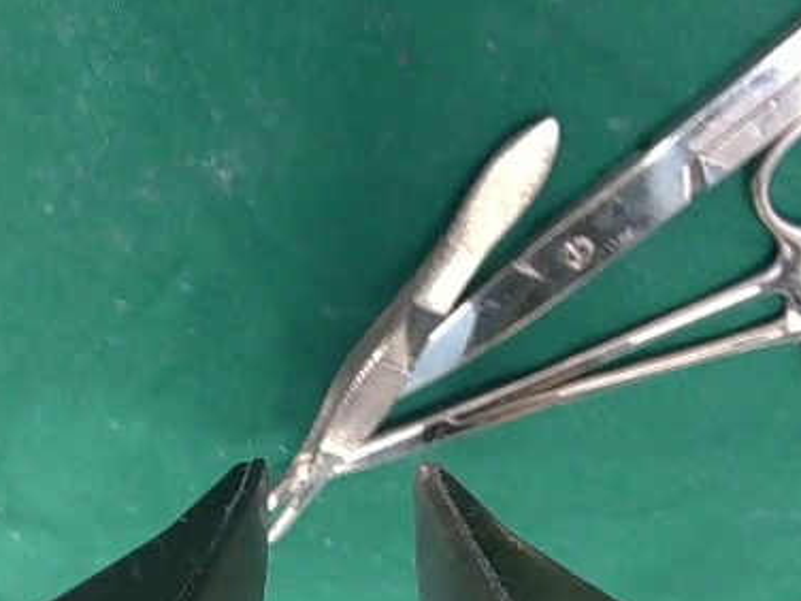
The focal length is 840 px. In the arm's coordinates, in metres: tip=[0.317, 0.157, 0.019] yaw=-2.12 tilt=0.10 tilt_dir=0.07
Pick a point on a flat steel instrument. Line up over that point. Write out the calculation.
Flat steel instrument: at (714, 126)
Where the gripper would land: (341, 453)
Offset right in the image ≈ 0.046 m
Offset up in the image ≈ 0.068 m
Image right, in the arm's axes = (cos(yaw), sin(yaw)) = (cos(-2.12), sin(-2.12)) = (-0.522, -0.853)
Image up, in the arm's axes = (-sin(yaw), cos(yaw)) = (0.853, -0.522)
Move = offset right * image right + offset up * image up = 0.046 * (-0.522, -0.853) + 0.068 * (0.853, -0.522) = (0.034, -0.075) m
New position = tip + move = (0.317, 0.157) + (0.034, -0.075) = (0.351, 0.082) m
Distance to move = sqrt(0.034^2 + (-0.075)^2) = 0.082 m
Lined up to begin with (within 0.02 m)? 0.082 >= 0.02, so no
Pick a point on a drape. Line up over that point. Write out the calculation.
Drape: at (139, 244)
Where the gripper would land: (341, 453)
Offset right in the image ≈ -0.030 m
Offset up in the image ≈ 0.046 m
Image right, in the arm's axes = (cos(yaw), sin(yaw)) = (cos(-2.12), sin(-2.12)) = (-0.522, -0.853)
Image up, in the arm's axes = (-sin(yaw), cos(yaw)) = (0.853, -0.522)
Move = offset right * image right + offset up * image up = -0.030 * (-0.522, -0.853) + 0.046 * (0.853, -0.522) = (0.055, 0.002) m
New position = tip + move = (0.317, 0.157) + (0.055, 0.002) = (0.372, 0.159) m
Distance to move = sqrt(0.055^2 + 0.002^2) = 0.055 m
Lined up to begin with (within 0.02 m)? 0.055 >= 0.02, so no
